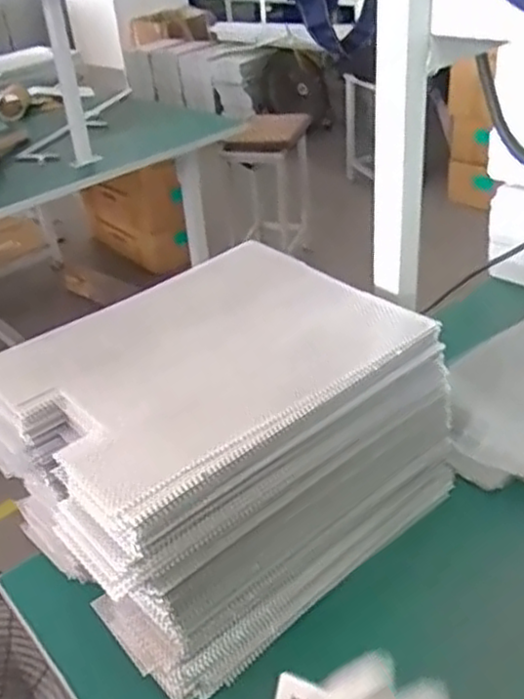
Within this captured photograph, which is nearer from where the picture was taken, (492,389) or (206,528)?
(206,528)

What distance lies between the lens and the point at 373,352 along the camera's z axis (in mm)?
621

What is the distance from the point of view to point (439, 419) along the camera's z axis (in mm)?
694

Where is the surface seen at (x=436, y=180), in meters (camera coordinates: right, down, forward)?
(0.659, -0.642, 2.786)

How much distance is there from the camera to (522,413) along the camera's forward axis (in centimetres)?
72.6

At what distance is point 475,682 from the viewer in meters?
0.711

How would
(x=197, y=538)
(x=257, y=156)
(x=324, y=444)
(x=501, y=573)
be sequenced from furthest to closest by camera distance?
1. (x=257, y=156)
2. (x=501, y=573)
3. (x=324, y=444)
4. (x=197, y=538)

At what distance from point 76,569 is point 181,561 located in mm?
204

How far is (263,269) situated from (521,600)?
0.406 m

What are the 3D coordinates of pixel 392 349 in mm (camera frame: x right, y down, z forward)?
(111, 0, 625)

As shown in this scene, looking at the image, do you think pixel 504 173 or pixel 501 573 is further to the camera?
pixel 504 173

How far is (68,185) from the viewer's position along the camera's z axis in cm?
170.2

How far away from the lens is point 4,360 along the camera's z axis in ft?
2.171

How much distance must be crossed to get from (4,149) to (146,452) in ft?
5.097

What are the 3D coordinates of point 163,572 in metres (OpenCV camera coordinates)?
(-0.069, 0.156, 0.503)

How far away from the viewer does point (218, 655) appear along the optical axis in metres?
0.575

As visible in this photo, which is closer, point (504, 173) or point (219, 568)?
point (219, 568)

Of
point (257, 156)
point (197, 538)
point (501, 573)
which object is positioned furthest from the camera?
point (257, 156)

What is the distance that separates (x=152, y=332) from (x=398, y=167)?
27.2 cm

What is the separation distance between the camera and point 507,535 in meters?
0.733

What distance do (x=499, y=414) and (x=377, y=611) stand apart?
0.245m

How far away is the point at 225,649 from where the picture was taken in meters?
0.578

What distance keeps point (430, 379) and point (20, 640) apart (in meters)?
0.785
